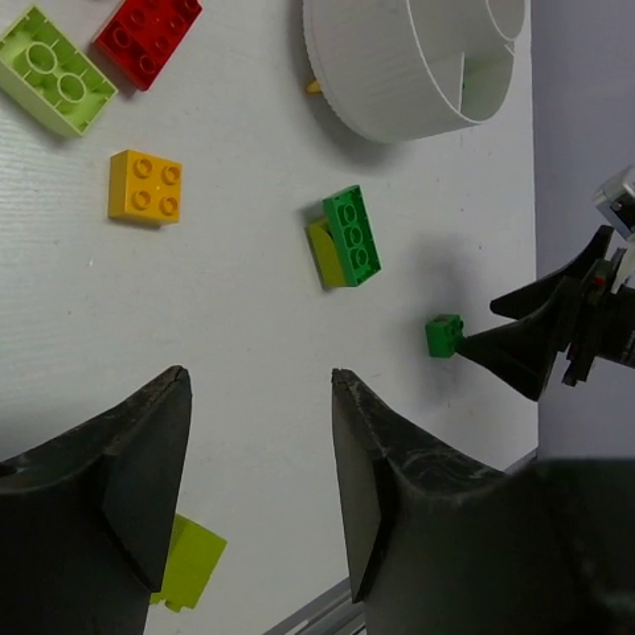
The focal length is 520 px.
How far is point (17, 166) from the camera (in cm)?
23.7
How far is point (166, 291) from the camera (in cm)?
29.3
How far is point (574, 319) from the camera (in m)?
0.36
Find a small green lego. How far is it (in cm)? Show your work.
Location: (42, 72)
Edges: (22, 106), (76, 49)
Apparent span = √((76 - 22)² + (106 - 49)²) = 79 px
Real span ≈ 3.5 cm
Depth = focal length · real span / apparent span = 520 · 3.5 / 79 = 23.0 cm
